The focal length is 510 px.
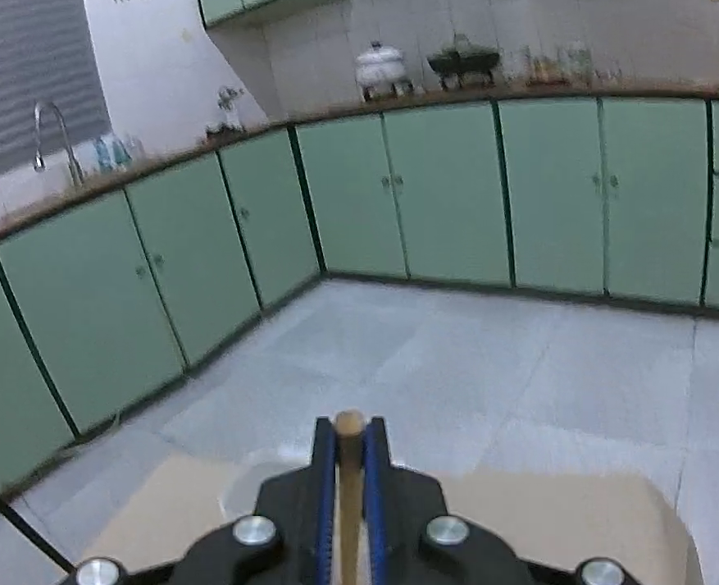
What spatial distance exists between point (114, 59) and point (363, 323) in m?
1.619

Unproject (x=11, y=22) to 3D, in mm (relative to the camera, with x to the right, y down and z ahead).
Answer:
(-1410, -1127, 1470)

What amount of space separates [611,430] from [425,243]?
3.591 ft

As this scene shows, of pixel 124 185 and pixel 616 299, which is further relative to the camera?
pixel 616 299

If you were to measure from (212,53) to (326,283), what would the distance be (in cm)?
134.6

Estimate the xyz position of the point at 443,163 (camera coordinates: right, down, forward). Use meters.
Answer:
(0.311, -0.475, 1.796)

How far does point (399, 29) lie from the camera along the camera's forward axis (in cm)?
216.1

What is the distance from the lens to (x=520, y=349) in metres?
1.556

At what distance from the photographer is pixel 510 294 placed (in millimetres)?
1893

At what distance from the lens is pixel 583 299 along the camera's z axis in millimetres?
1711

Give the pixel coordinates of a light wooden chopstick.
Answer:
[348,514]

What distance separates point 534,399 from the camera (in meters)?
1.318

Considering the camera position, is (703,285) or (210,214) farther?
(210,214)

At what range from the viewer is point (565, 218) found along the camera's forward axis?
161.8 centimetres

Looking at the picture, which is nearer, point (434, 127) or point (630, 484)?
point (630, 484)

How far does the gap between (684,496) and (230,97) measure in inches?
96.53

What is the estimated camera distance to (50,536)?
1.093 metres

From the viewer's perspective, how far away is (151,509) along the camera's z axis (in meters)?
0.503
